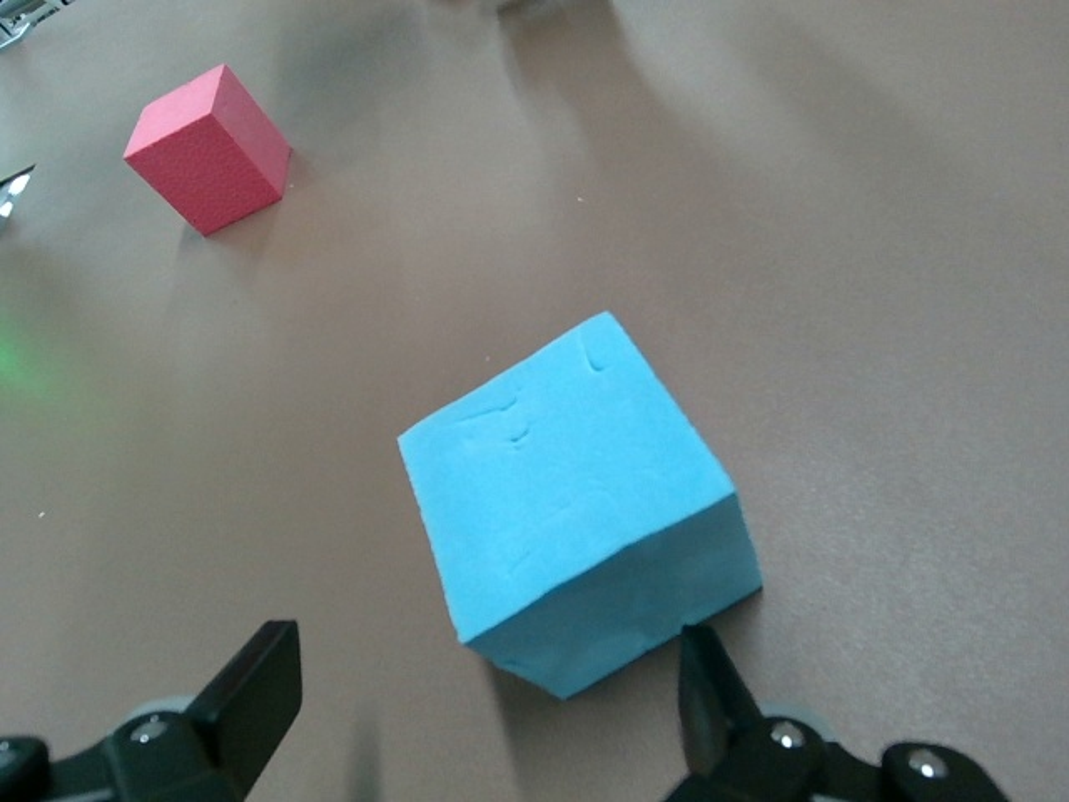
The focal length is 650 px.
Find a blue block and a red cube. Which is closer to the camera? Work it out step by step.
Blue block: pixel (575, 500), depth ≈ 13.5 cm
Red cube: pixel (211, 146), depth ≈ 35.3 cm
Comparison: 13.5 < 35.3
Closer to the camera: blue block
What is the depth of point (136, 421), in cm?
31.5
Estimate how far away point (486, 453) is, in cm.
15.0
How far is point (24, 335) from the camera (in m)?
0.412
